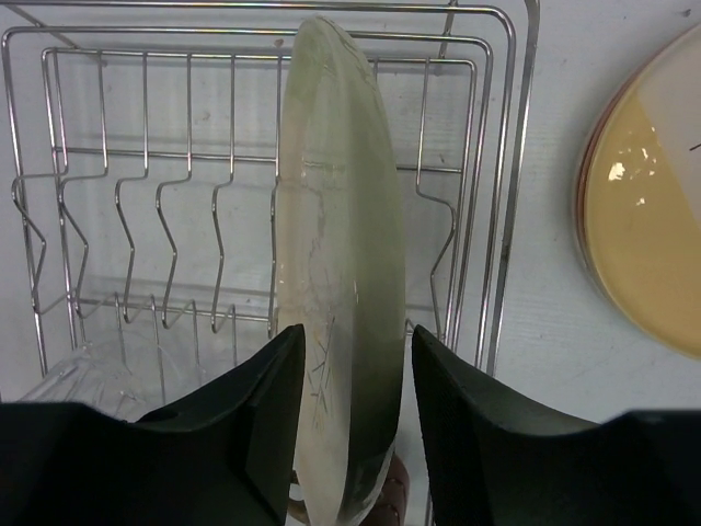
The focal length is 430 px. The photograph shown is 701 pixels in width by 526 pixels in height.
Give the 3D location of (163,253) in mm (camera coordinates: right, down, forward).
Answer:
(-147, -12, 323)

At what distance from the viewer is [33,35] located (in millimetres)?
300

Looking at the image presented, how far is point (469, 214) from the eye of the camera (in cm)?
29.1

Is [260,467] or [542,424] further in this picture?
[260,467]

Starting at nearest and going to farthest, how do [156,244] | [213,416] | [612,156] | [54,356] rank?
[213,416] → [612,156] → [156,244] → [54,356]

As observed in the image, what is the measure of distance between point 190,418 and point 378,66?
262mm

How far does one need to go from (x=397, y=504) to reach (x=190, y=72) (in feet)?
1.056

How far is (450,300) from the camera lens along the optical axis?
1.004 feet

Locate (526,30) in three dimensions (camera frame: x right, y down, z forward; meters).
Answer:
(0.103, -0.147, 0.261)

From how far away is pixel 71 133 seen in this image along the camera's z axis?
0.313m

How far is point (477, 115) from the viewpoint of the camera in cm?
27.6

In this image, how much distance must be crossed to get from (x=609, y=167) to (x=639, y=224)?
0.039 metres

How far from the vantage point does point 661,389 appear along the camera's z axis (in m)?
0.302

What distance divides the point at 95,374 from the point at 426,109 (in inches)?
10.69

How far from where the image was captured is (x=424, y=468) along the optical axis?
0.339 metres

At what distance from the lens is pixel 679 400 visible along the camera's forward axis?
0.990ft

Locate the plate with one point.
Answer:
[341, 274]
